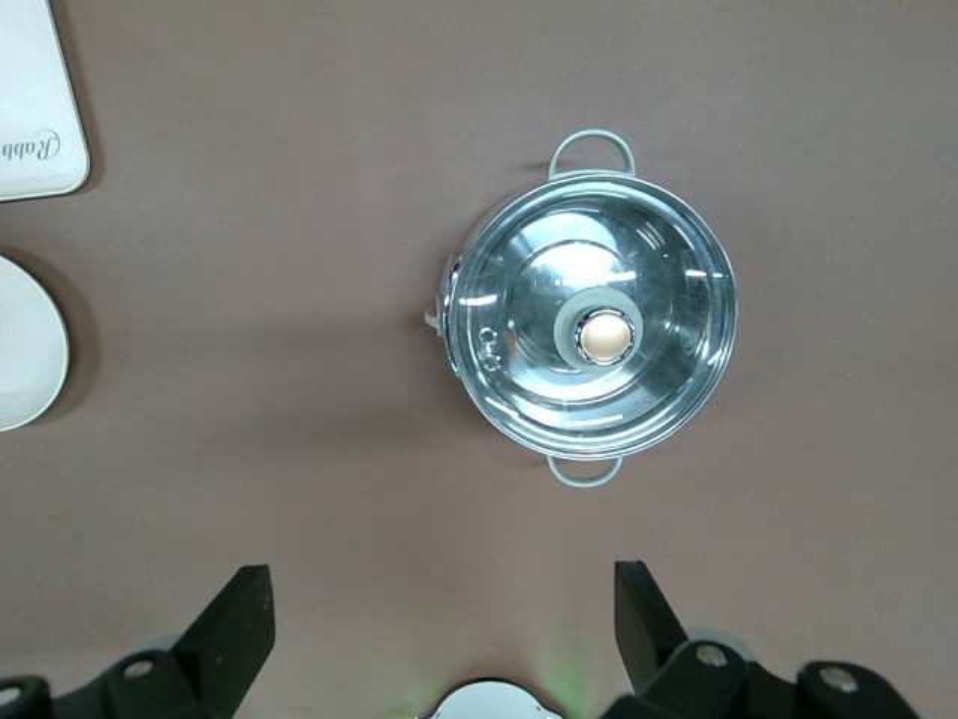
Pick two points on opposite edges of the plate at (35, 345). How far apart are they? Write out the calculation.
True span ≈ 14.7 cm
Edges: (34, 280), (34, 418)
Apparent span = 418 - 280 = 138 px
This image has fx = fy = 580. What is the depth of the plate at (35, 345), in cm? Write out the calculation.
Depth = focal length × true span / apparent span = 580 × 14.7 / 138 = 61.8 cm
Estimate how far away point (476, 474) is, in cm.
66.1
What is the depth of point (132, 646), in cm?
71.2
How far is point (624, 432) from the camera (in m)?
0.527
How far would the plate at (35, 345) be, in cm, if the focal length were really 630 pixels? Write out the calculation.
Depth = focal length × true span / apparent span = 630 × 14.7 / 138 = 67.1 cm
